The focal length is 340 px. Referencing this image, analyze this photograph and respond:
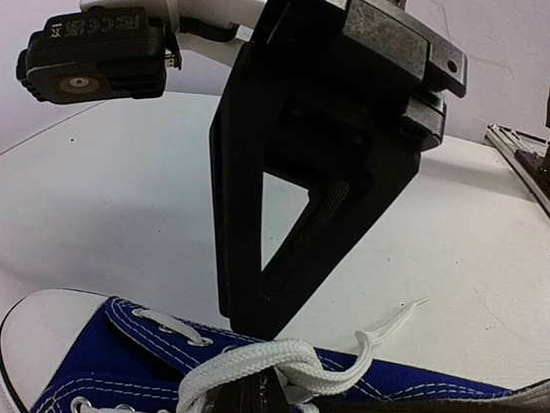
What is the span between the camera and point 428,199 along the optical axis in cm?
32.6

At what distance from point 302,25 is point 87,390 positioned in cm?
14.2

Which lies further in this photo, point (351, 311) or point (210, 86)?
point (210, 86)

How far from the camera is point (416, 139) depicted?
101 millimetres

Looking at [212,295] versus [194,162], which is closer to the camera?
[212,295]

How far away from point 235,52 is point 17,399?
0.171 meters

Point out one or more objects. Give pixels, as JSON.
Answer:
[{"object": "laces", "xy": [243, 364]}]

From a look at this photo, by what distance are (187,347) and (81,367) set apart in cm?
4.6

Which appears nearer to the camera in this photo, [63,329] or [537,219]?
[63,329]

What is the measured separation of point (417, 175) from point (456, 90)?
0.997 feet

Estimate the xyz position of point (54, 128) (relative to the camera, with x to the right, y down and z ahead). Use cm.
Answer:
(-33.7, -12.1, 43.1)

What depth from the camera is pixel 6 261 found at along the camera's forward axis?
19.7cm

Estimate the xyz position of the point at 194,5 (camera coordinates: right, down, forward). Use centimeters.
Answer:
(-2.7, -7.1, 10.2)

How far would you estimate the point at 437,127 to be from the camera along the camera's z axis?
0.096 metres

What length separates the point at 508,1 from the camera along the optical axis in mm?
401

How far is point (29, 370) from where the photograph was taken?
0.101m

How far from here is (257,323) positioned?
0.107 meters

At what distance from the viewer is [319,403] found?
9.9 centimetres
